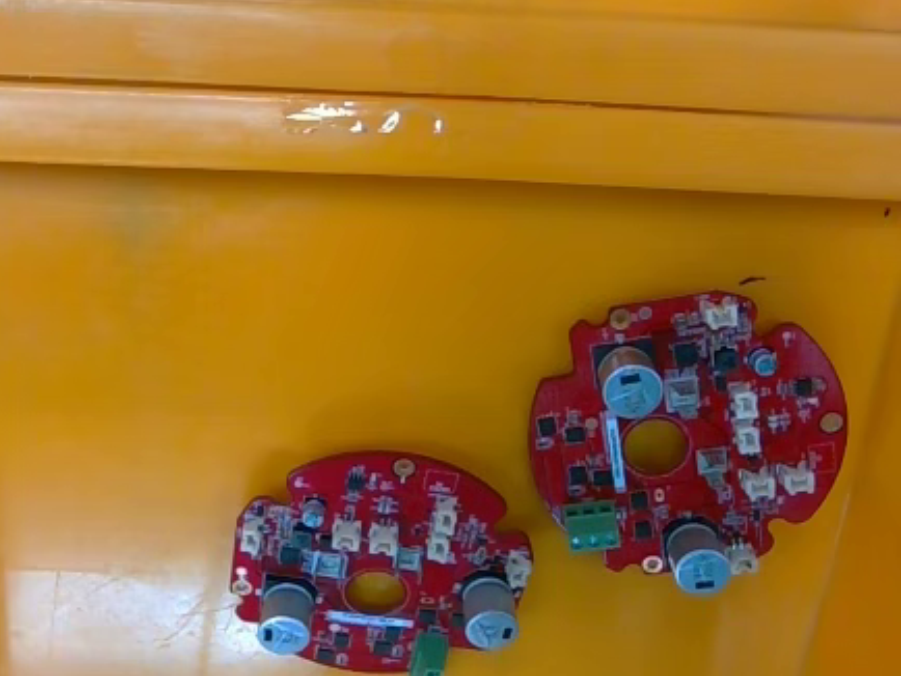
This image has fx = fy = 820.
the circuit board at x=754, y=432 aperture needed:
86 millimetres
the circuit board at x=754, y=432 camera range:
231 millimetres
